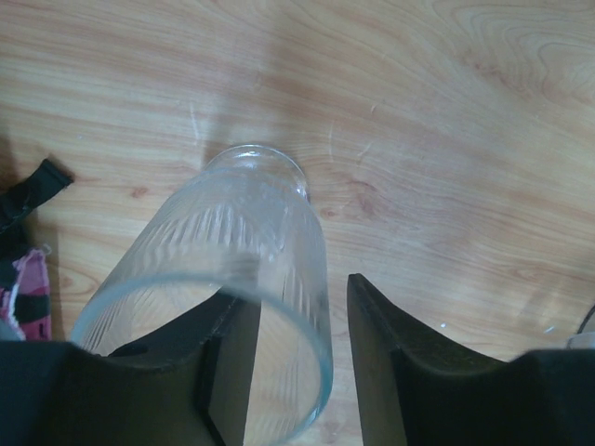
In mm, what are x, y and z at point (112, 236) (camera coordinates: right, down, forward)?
(-99, 7, 216)

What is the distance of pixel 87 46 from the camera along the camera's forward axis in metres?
0.17

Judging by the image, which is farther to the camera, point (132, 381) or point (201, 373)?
point (201, 373)

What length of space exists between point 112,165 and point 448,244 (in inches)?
6.91

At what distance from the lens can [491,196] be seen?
197 millimetres

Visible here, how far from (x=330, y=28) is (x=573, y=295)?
0.646ft

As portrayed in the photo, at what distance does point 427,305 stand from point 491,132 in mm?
102

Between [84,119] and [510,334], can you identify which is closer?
[84,119]

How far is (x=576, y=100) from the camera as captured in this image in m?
0.17

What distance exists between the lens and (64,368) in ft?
0.11

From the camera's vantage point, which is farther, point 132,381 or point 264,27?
point 264,27

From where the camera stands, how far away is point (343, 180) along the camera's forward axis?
0.20 metres

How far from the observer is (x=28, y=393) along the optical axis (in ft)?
0.10

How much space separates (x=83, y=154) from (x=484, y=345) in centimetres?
24.9

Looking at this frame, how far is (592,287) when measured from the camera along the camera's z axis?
0.22m

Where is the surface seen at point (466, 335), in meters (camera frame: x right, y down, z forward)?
(0.102, 0.069, 0.240)

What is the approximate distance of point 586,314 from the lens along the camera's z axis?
230 mm

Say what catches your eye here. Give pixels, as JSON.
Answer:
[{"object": "ribbed clear tumbler", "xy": [220, 223]}]
